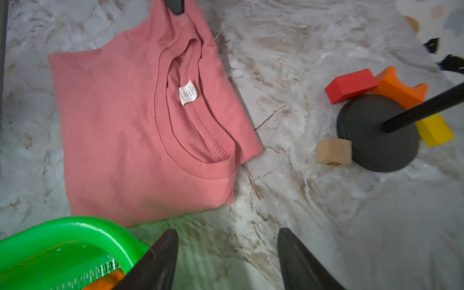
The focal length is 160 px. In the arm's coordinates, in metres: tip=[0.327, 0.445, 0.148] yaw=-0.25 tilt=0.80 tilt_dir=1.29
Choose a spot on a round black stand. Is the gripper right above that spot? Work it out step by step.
Round black stand: pixel (384, 151)
Spot straight below the gripper: (226, 219)
Error right in the picture: about 0.216 m
Error up in the picture: about 0.081 m
Picture right, in the arm's axes = (cos(yaw), sin(yaw)) = (cos(-0.25), sin(-0.25)) = (0.969, -0.247)
Picture up, in the arm's axes = (-sin(yaw), cos(yaw)) = (0.247, 0.969)
Move = error right * picture right + error up * picture up = 0.216 * (0.969, -0.247) + 0.081 * (0.247, 0.969) = (0.229, 0.025) m
Goal = tip + move = (0.327, 0.445) + (0.229, 0.025) = (0.556, 0.470) m
Length of the move = sqrt(0.229^2 + 0.025^2) = 0.230 m
Lined up (within 0.02 m)? 0.230 >= 0.02, so no
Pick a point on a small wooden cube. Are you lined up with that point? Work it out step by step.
Small wooden cube: pixel (334, 148)
Spot straight below the gripper: (226, 219)
Error right in the picture: about 0.138 m
Error up in the picture: about 0.081 m
Picture right, in the arm's axes = (cos(yaw), sin(yaw)) = (cos(-0.25), sin(-0.25)) = (0.969, -0.247)
Picture up, in the arm's axes = (-sin(yaw), cos(yaw)) = (0.247, 0.969)
Move = error right * picture right + error up * picture up = 0.138 * (0.969, -0.247) + 0.081 * (0.247, 0.969) = (0.154, 0.044) m
Goal = tip + move = (0.327, 0.445) + (0.154, 0.044) = (0.481, 0.489) m
Length of the move = sqrt(0.154^2 + 0.044^2) = 0.160 m
Lined up (within 0.02 m)? 0.160 >= 0.02, so no
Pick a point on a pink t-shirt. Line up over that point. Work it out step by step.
Pink t-shirt: pixel (153, 154)
Spot straight below the gripper: (226, 219)
Error right in the picture: about -0.102 m
Error up in the picture: about 0.077 m
Picture right, in the arm's axes = (cos(yaw), sin(yaw)) = (cos(-0.25), sin(-0.25)) = (0.969, -0.247)
Picture up, in the arm's axes = (-sin(yaw), cos(yaw)) = (0.247, 0.969)
Move = error right * picture right + error up * picture up = -0.102 * (0.969, -0.247) + 0.077 * (0.247, 0.969) = (-0.080, 0.100) m
Goal = tip + move = (0.327, 0.445) + (-0.080, 0.100) = (0.247, 0.545) m
Length of the move = sqrt((-0.080)^2 + 0.100^2) = 0.128 m
Already lined up (within 0.02 m)? 0.128 >= 0.02, so no
